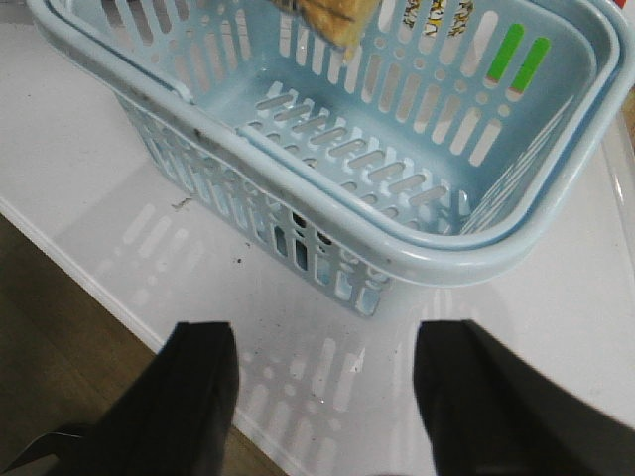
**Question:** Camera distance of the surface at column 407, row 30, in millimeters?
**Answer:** roughly 376 mm

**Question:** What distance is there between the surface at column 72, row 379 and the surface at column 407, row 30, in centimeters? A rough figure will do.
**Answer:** roughly 102 cm

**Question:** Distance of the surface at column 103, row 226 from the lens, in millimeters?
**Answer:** roughly 410 mm

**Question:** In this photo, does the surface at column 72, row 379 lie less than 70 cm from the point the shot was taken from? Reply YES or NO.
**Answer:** NO

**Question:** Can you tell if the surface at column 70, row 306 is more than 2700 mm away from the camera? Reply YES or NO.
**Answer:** NO

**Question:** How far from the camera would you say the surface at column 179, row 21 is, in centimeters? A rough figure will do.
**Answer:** roughly 38 cm

